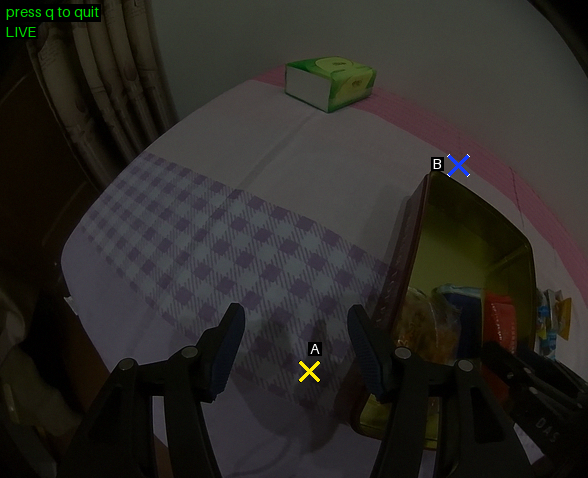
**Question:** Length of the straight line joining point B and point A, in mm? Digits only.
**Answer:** 356

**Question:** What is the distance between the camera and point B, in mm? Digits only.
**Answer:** 272

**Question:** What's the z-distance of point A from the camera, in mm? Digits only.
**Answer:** 145

